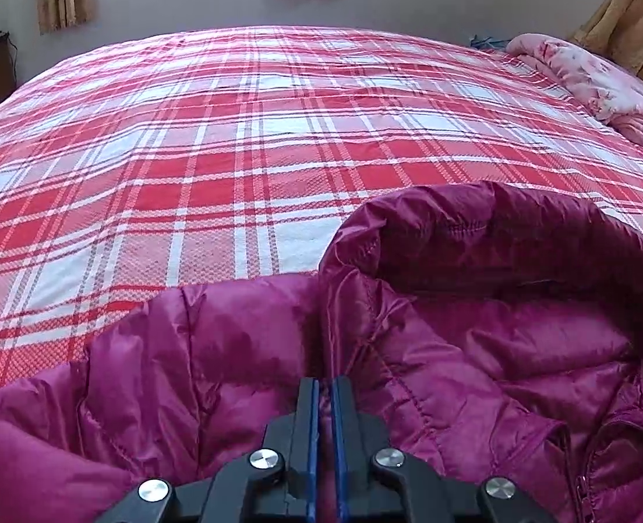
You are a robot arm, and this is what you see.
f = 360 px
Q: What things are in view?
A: A purple puffer jacket, a plaid-covered bed, a pink patterned fabric, tan cloth, a grey wall and a black gripper are in view.
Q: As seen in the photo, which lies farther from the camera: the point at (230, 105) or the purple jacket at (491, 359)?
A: The point at (230, 105)
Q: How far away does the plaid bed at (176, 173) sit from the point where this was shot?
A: ~249 millimeters
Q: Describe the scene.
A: A shiny purple puffer jacket lies on a bed covered with a red and white plaid sheet, and a dark two-jaw gripper reaches in over it from the bottom. A pink patterned fabric and some tan cloth are at the upper right. A plain grey wall is behind the bed.
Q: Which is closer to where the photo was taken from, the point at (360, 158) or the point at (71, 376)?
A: The point at (71, 376)
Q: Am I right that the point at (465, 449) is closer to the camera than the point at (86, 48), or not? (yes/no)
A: Yes
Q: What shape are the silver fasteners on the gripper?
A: They are round.
